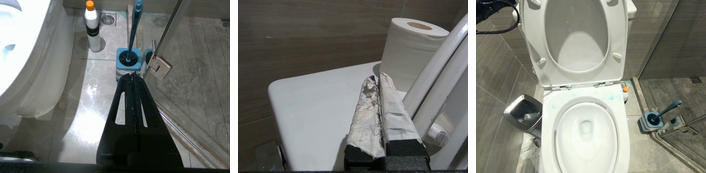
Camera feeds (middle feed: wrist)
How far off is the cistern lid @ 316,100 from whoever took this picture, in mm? 229 millimeters, roughly.
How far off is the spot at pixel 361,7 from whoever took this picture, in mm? 379 millimeters, roughly.
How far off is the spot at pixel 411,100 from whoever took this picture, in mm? 125 millimeters, roughly.
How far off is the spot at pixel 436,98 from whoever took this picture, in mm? 113 millimeters, roughly.
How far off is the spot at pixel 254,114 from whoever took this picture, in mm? 374 millimeters, roughly.
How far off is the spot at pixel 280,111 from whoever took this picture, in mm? 206 millimeters, roughly.
